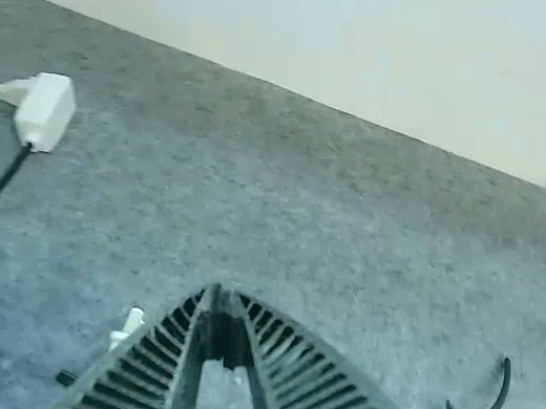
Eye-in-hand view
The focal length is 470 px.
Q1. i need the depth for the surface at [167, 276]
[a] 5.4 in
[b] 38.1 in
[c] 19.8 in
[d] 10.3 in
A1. [d] 10.3 in

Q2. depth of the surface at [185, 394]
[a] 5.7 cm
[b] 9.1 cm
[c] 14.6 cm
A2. [b] 9.1 cm

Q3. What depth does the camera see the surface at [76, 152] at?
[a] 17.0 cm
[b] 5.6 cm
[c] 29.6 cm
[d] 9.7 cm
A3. [c] 29.6 cm

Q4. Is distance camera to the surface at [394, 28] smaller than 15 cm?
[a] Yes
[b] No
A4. [b] No

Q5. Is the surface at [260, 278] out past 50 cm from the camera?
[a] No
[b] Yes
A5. [a] No

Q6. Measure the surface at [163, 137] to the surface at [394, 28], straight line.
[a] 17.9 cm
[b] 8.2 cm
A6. [a] 17.9 cm

